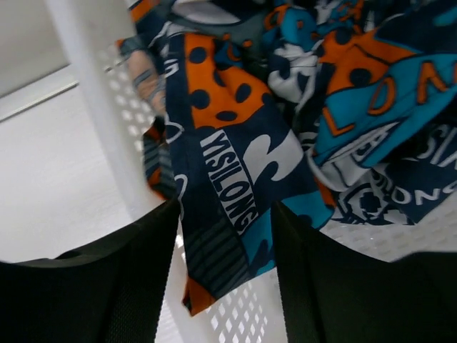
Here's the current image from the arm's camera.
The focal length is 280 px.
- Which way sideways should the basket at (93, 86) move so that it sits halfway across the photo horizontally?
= right
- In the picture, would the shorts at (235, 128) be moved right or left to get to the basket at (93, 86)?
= left
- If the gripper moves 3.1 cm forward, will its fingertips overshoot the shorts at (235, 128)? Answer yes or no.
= no
